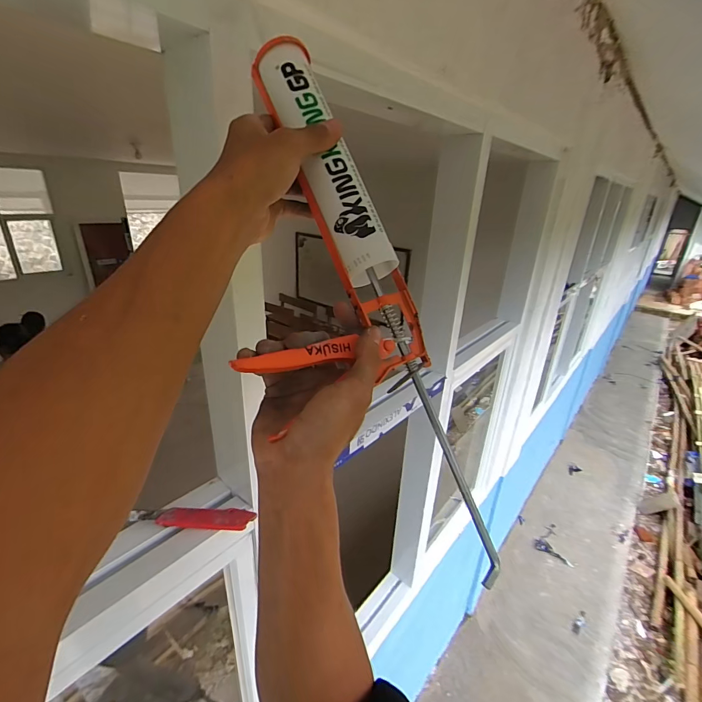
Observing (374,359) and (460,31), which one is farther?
(460,31)

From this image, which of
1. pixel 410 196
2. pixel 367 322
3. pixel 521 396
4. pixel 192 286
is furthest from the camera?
pixel 521 396

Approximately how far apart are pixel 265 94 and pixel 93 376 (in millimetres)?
295

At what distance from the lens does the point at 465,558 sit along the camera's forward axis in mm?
1939

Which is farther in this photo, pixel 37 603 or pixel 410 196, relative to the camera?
pixel 410 196

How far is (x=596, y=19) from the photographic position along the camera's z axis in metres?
0.992

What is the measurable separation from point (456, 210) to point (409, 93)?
0.325 m

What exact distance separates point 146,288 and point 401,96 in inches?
21.62

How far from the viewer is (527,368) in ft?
5.187

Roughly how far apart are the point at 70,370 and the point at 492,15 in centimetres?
82.7

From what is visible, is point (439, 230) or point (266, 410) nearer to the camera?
point (266, 410)

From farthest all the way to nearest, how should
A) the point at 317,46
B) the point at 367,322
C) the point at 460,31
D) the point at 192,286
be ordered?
1. the point at 460,31
2. the point at 317,46
3. the point at 367,322
4. the point at 192,286

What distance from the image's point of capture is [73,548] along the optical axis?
150 millimetres

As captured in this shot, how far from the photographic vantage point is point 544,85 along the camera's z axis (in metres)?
0.877

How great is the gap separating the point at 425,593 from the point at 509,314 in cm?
166.5

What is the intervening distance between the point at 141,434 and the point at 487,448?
1773mm

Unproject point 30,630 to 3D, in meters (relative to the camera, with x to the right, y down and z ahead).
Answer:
(-0.116, 0.101, 0.132)

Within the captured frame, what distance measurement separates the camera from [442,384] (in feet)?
3.229

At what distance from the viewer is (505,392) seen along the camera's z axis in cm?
158.7

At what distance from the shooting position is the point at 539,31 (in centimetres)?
79.1

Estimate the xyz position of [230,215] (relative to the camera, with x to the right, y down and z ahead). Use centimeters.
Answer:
(-7.9, -8.9, 23.9)

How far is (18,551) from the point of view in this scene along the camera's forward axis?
0.133 m

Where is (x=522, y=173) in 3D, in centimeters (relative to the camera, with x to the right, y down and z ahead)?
(58.5, -60.6, 124.5)
